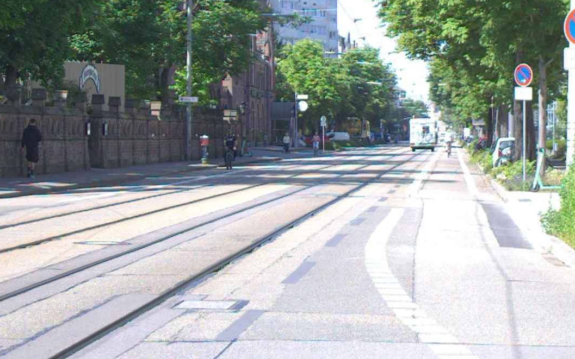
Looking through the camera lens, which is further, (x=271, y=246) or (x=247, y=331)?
(x=271, y=246)

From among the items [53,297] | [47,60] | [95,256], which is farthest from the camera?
[47,60]

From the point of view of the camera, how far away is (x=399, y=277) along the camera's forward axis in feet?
63.2

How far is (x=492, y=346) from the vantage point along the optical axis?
1324 cm

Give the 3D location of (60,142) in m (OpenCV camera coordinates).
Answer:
(-7.66, -1.23, 62.74)

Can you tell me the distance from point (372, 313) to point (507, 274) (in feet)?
16.3

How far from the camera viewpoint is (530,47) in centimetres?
5869

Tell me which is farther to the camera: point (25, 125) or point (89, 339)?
point (25, 125)

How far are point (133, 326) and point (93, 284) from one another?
3.68 meters

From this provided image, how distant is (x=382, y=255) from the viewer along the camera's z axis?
74.2 ft

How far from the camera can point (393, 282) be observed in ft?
61.3

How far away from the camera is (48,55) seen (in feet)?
232

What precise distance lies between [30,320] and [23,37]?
180 ft

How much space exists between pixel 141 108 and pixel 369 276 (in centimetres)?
5992

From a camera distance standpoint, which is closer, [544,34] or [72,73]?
[544,34]

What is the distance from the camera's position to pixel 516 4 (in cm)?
4996

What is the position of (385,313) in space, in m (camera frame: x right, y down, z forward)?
(0.82, 1.12, 15.72)

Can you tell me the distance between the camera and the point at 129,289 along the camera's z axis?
57.9 feet

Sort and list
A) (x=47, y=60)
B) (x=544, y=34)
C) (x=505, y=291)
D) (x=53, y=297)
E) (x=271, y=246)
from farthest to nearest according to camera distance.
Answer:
(x=47, y=60)
(x=544, y=34)
(x=271, y=246)
(x=505, y=291)
(x=53, y=297)

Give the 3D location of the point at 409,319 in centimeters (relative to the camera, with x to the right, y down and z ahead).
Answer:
(99, 113, 1517)

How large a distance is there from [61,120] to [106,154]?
7.38 metres

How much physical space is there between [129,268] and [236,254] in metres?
2.47

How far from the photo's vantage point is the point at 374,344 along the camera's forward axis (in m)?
13.3
